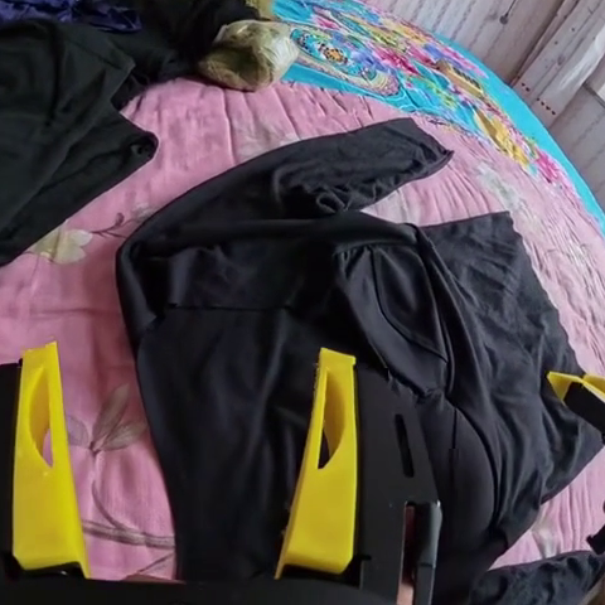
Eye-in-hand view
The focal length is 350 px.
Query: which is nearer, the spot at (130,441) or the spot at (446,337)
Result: spot at (130,441)
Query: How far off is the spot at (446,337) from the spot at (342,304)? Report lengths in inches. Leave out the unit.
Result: 5.5
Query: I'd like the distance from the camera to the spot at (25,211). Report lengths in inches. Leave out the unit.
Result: 10.1
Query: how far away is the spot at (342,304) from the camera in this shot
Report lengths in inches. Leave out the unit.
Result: 12.8
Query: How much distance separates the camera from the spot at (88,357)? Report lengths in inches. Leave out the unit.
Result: 9.3
